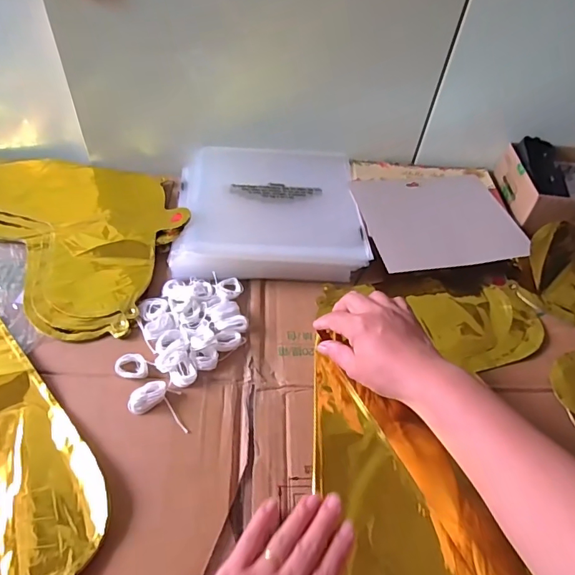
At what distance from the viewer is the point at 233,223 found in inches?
21.51

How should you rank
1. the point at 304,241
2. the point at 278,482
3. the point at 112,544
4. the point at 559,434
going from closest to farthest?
the point at 112,544 → the point at 278,482 → the point at 559,434 → the point at 304,241

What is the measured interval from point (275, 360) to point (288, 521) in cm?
15.5

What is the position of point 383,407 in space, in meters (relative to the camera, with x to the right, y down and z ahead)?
(0.094, 0.119, 0.456)

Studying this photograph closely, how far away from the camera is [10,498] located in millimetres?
356

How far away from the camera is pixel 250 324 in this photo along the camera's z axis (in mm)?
493

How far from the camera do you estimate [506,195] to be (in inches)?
25.39

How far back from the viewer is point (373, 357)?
16.04 inches

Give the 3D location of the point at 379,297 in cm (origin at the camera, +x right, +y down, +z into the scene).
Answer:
(9.2, 1.0, 46.1)

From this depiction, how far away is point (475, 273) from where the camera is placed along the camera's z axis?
1.865ft

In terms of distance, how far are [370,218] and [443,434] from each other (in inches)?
11.71

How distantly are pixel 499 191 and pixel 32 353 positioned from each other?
2.013 feet

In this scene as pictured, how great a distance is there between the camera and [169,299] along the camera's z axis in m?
0.501

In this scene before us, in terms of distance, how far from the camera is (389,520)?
1.237 feet

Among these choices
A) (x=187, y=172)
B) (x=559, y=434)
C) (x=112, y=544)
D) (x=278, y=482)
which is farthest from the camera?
(x=187, y=172)

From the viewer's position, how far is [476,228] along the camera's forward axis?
0.593 meters

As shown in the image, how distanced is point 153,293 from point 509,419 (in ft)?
1.193

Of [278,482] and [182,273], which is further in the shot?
[182,273]

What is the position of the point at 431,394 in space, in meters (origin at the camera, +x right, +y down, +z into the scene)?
(0.115, 0.086, 0.370)

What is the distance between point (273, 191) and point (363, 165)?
15.0cm

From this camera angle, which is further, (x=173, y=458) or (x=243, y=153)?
(x=243, y=153)

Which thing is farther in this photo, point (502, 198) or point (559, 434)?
point (502, 198)
